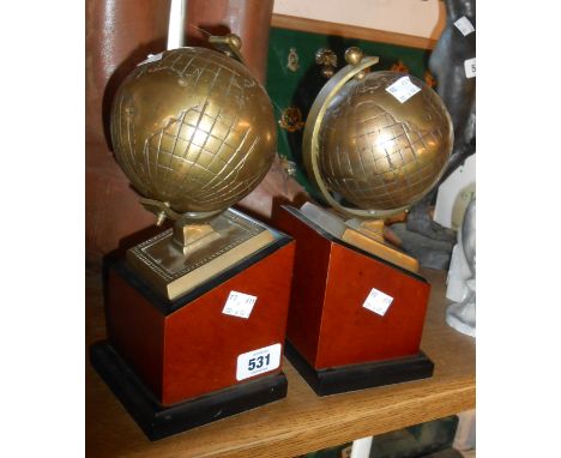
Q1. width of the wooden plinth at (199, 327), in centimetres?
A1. about 11.7 cm

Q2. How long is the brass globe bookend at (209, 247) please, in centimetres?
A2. about 23.2 cm

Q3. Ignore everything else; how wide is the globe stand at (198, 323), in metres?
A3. about 0.131 m

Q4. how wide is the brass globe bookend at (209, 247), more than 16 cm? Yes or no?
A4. no

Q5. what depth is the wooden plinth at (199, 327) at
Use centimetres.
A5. about 56.2 cm

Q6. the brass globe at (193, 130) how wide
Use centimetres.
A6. about 9.7 cm

